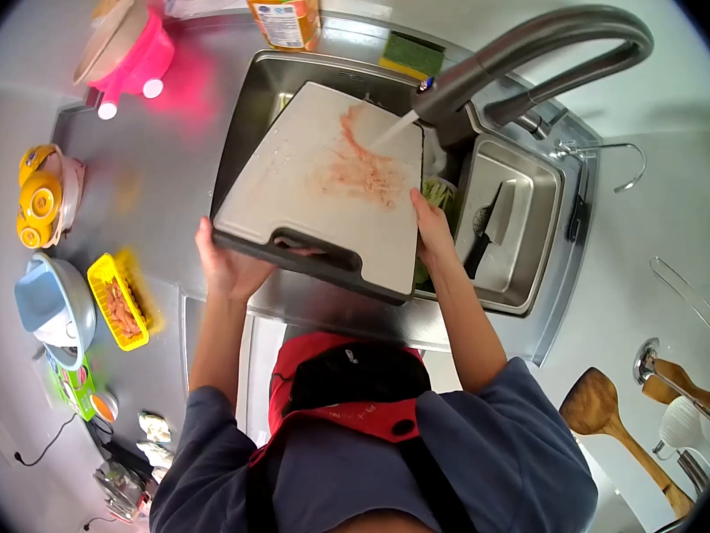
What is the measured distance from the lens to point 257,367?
4.594 ft

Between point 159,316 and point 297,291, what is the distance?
0.334m

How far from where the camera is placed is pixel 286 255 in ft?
1.038

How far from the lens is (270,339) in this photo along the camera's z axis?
4.566 feet

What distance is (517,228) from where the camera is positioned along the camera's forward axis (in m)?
0.600

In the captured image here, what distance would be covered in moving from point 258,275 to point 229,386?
0.587 ft

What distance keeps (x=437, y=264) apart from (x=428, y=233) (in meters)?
0.045

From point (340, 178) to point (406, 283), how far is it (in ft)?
0.565

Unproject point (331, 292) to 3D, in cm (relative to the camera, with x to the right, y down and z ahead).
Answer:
(-4.9, 5.5, 57.7)

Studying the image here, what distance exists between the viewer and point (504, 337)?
640mm

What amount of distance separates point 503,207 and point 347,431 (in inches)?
23.22

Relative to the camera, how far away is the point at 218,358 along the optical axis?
0.328m

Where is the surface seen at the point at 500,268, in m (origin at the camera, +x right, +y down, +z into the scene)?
(0.366, 0.005, 0.616)

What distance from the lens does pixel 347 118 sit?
0.439m

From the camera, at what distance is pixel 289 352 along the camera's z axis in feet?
2.067

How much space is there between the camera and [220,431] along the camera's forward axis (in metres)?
0.261

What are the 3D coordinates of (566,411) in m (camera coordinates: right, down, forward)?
(0.318, 0.215, 0.271)

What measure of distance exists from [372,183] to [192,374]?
1.268ft
